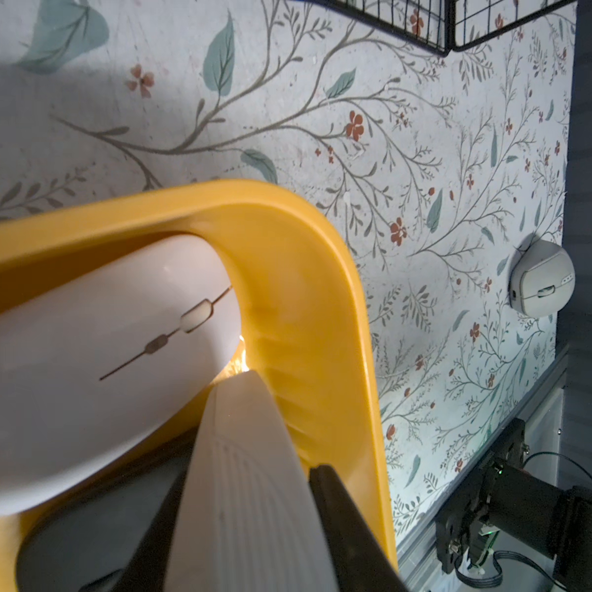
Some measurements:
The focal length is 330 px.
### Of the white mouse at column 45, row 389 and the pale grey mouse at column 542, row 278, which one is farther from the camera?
The pale grey mouse

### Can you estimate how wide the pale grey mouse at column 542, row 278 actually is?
About 67 mm

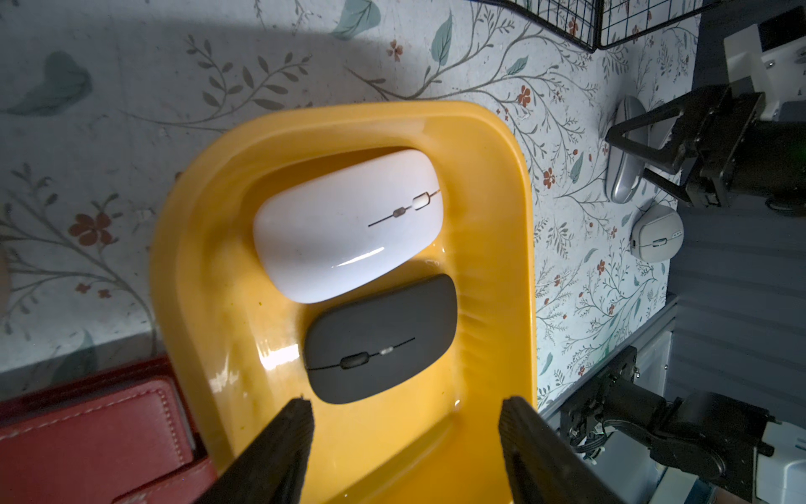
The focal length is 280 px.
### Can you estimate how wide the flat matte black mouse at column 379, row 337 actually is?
About 56 mm

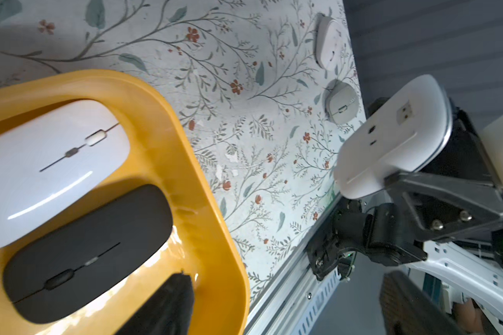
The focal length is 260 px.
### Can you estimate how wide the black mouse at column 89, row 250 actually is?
About 54 mm

